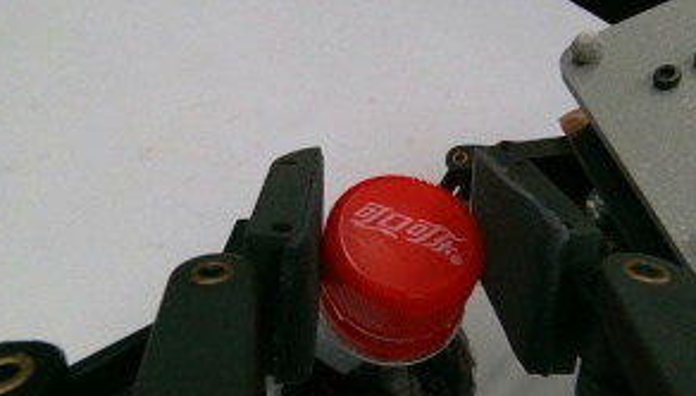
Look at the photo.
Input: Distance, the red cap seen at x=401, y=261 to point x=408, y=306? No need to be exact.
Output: 8 mm
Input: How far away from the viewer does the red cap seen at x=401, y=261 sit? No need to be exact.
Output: 96 mm
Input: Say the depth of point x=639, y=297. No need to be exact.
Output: 64 mm
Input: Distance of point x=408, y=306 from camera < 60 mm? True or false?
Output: false
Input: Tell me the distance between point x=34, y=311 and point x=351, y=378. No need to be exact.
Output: 203 mm
